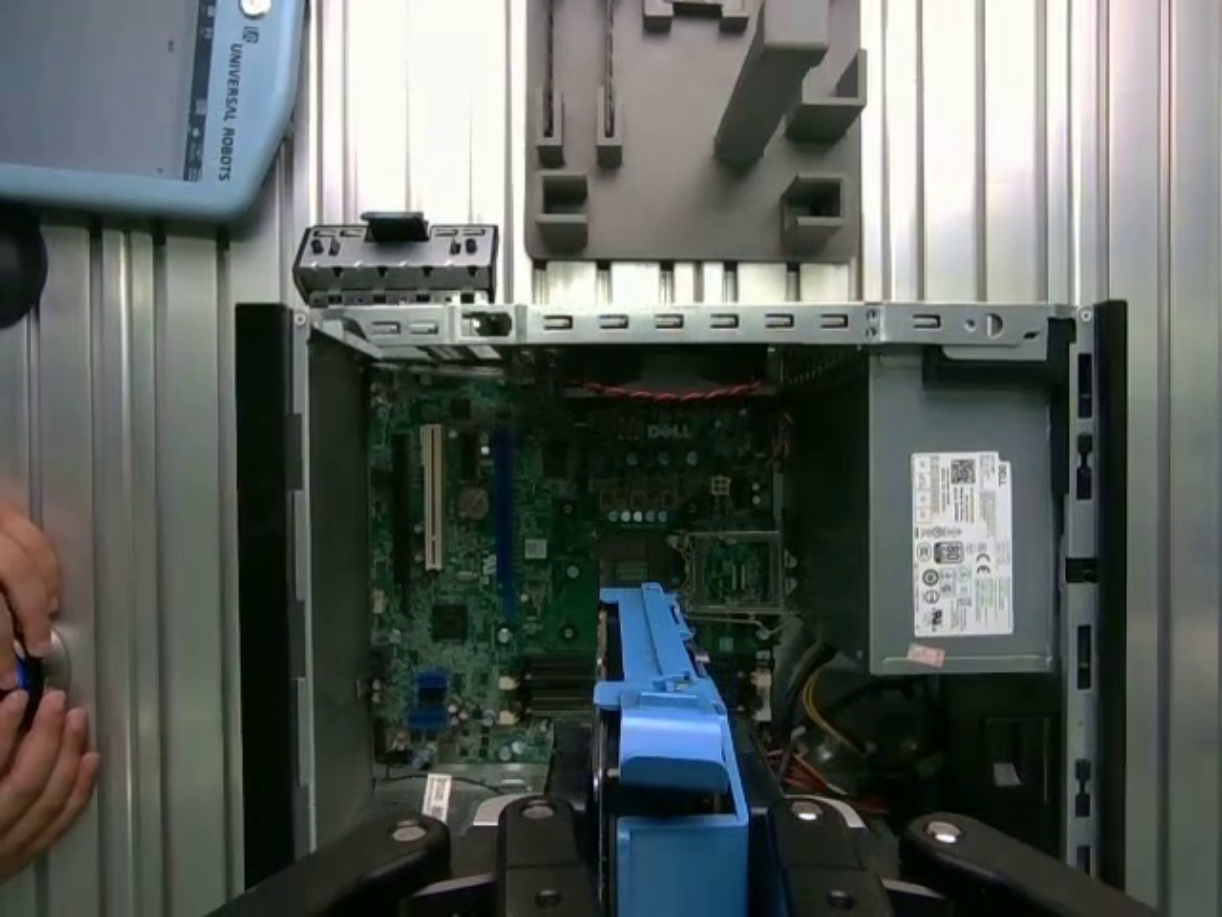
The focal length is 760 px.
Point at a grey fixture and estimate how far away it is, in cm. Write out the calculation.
Position in the image: (688, 134)
Endpoints: (525, 128), (857, 132)
Apparent size = sqrt((857 - 525)^2 + (132 - 128)^2) = 332 px
Physical size: about 20.7 cm
Depth = focal length * physical size / apparent size = 760 * 20.7 / 332 = 47.4 cm
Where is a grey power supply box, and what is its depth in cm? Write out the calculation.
Position in the image: (955, 537)
Endpoints: (923, 672), (928, 362)
Apparent size = sqrt((928 - 923)^2 + (672 - 362)^2) = 310 px
Physical size: about 13.0 cm
Depth = focal length * physical size / apparent size = 760 * 13.0 / 310 = 31.9 cm
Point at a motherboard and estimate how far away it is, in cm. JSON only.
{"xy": [575, 554], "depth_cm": 45.6}
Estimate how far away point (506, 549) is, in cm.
45.2
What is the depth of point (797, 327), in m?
0.300
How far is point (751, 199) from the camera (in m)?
0.466
